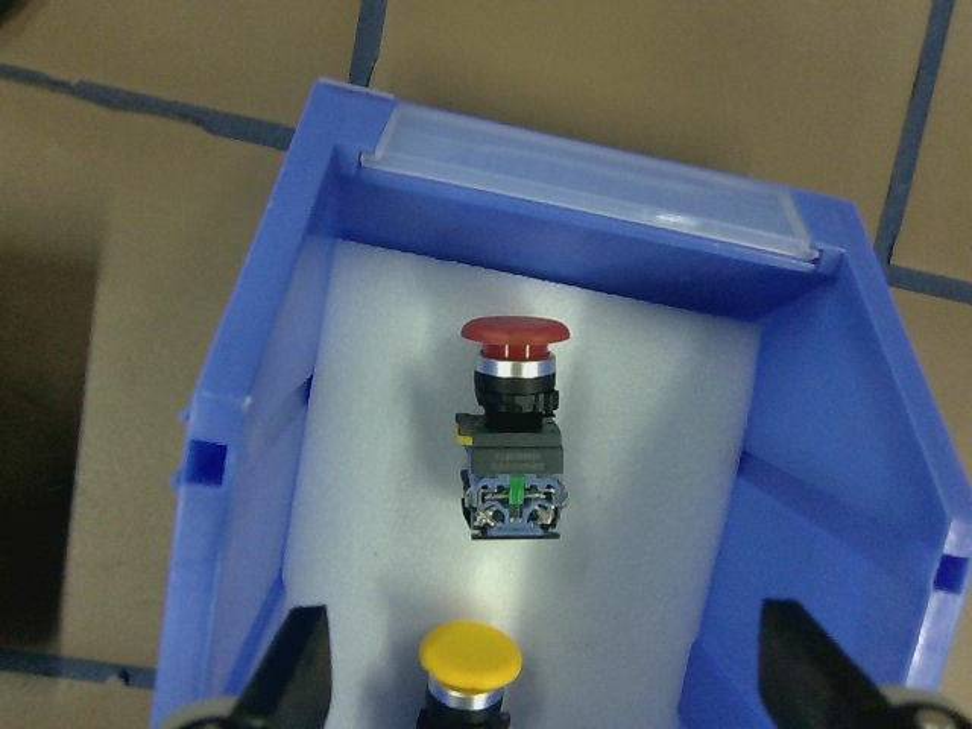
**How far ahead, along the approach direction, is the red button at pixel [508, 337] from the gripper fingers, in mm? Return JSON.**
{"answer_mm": 84}

